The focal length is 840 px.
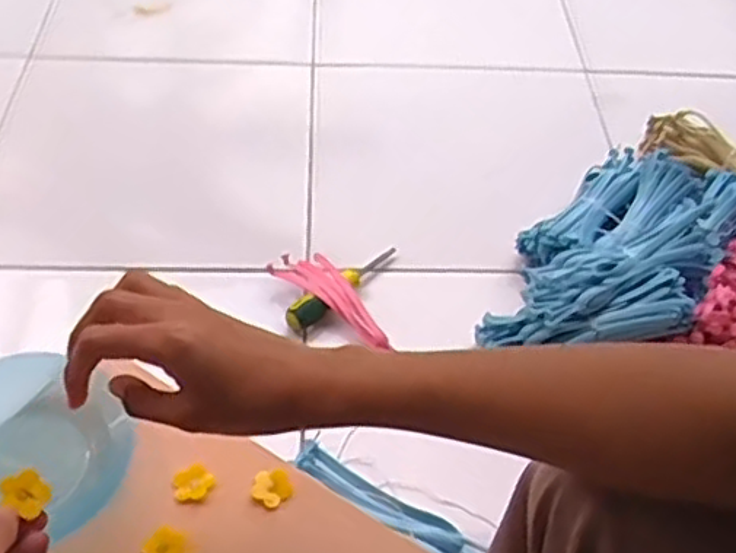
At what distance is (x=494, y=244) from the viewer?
51.68 inches

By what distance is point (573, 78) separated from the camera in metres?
1.134

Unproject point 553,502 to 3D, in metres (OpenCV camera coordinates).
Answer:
(0.084, 0.103, 0.383)

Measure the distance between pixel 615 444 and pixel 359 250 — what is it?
1.075 metres

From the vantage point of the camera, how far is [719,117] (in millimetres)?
1223

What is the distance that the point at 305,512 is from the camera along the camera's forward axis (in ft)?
1.609

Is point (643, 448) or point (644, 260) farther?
point (644, 260)

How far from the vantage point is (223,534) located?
484 mm

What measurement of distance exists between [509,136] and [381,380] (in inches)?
32.78

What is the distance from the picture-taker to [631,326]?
80.8 centimetres

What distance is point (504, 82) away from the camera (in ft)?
3.697

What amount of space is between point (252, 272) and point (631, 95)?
1.912 ft

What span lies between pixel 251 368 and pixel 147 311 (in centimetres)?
5.8

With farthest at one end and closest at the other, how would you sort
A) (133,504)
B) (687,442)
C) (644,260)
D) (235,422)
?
(644,260) > (133,504) > (235,422) > (687,442)

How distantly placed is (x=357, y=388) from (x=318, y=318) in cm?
47.4

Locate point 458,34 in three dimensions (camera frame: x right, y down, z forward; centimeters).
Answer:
(14.8, -39.6, 138.5)

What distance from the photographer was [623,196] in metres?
0.944

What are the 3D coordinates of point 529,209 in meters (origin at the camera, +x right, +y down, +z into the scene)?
(0.237, -0.098, 1.238)

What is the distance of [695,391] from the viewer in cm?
33.3

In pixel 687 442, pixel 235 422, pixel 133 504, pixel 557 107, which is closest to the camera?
pixel 687 442

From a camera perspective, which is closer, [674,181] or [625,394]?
[625,394]

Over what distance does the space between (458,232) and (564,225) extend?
1.428 ft

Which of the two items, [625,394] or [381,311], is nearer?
[625,394]
